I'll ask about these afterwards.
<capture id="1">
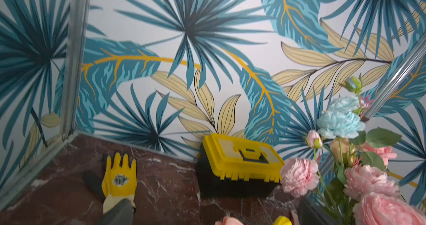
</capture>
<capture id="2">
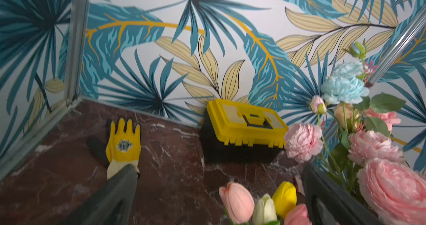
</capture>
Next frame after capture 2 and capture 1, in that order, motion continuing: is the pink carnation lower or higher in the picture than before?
lower
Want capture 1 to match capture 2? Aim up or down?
down
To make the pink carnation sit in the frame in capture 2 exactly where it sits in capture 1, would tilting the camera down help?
no
